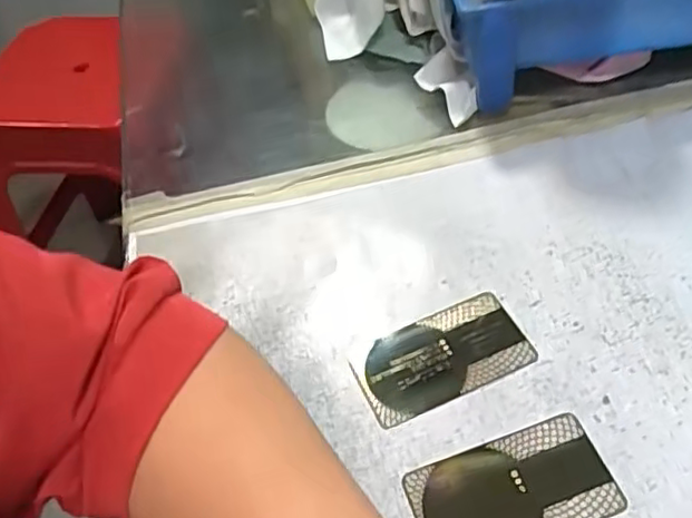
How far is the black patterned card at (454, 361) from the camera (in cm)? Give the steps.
Opposite edges: (363, 395), (516, 324)
Actual size ≈ 8.5 cm
Size in the image = sqrt((516 - 363)^2 + (395 - 324)^2) = 169 px
Focal length ≈ 700 px
Distance from the camera = focal length * actual size / size in the image = 700 * 8.5 / 169 = 35.2 cm
